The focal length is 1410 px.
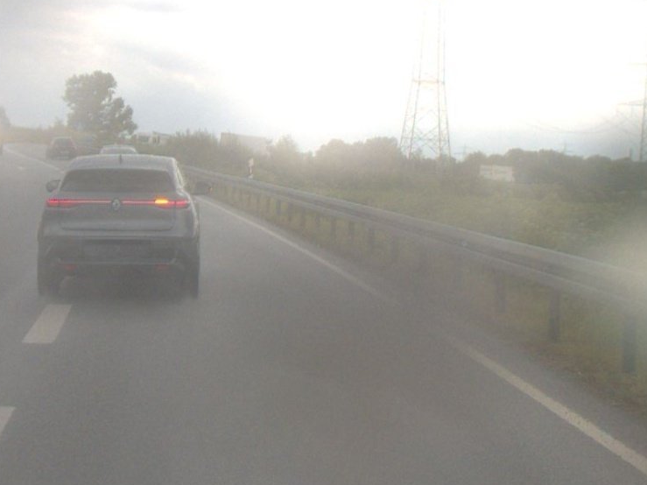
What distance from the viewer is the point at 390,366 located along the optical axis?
10.6 m

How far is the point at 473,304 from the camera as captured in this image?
1553 centimetres

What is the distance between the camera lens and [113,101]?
45.1 feet

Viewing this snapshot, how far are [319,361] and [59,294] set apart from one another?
398 cm

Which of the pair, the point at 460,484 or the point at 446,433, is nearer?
the point at 460,484

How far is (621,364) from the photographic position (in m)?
11.0

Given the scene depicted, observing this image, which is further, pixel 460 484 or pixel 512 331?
pixel 512 331

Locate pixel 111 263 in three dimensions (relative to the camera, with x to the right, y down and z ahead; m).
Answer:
(-2.10, 0.19, 13.93)

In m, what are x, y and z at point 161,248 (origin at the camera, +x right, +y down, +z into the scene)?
(-1.61, 0.05, 14.02)

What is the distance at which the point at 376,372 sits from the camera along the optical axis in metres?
10.4

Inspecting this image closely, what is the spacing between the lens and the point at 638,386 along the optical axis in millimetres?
10131

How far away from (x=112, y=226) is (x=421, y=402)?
5716mm

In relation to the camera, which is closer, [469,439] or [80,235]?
[469,439]

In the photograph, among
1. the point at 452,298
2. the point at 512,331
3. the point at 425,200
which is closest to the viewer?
the point at 512,331

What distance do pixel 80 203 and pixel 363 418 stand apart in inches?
242

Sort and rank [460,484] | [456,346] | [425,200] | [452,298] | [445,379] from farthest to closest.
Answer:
[425,200] → [452,298] → [456,346] → [445,379] → [460,484]

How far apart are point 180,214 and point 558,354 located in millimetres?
4280

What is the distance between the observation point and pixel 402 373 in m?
10.5

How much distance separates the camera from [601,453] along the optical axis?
7595mm

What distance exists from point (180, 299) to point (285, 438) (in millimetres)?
6232

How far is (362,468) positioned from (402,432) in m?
1.02

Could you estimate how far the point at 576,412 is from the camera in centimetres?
891

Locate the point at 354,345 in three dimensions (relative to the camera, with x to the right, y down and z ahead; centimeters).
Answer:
(25, 81, 1187)
